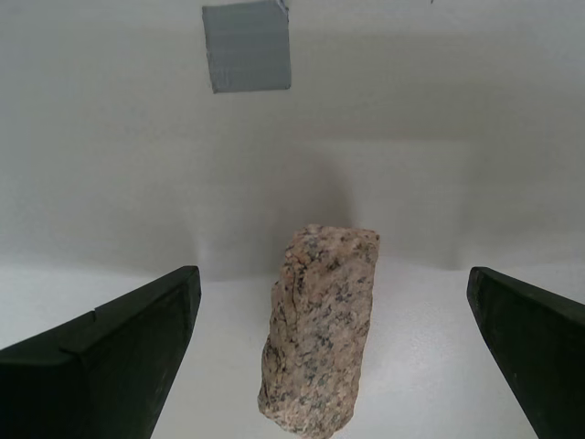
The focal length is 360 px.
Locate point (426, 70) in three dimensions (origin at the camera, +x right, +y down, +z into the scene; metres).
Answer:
(0.037, -0.044, 0.103)

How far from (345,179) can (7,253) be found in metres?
0.112

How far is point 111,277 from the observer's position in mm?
117

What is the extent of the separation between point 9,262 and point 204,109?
0.082m

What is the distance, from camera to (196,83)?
104 millimetres

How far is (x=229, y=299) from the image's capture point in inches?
4.66

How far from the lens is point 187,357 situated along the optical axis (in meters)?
0.123

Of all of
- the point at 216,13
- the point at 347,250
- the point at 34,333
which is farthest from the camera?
the point at 34,333

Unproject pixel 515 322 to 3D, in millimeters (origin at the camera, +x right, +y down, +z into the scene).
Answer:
(52, 24, 84)

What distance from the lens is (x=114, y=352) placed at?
0.066 m

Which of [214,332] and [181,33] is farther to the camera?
[214,332]

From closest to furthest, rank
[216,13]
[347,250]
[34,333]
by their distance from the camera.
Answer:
1. [347,250]
2. [216,13]
3. [34,333]

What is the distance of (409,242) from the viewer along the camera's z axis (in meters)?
0.115

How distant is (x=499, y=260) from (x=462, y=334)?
0.028 m

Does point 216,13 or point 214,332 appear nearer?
point 216,13

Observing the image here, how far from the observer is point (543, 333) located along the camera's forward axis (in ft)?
0.250

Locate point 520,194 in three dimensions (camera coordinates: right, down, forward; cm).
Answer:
(6.9, -0.9, 11.2)

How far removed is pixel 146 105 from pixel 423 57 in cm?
8.2

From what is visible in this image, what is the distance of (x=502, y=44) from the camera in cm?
10.2

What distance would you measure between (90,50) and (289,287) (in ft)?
0.293

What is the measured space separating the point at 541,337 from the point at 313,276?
0.052 m

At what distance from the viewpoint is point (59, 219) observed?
0.368ft

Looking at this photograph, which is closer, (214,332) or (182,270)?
(182,270)
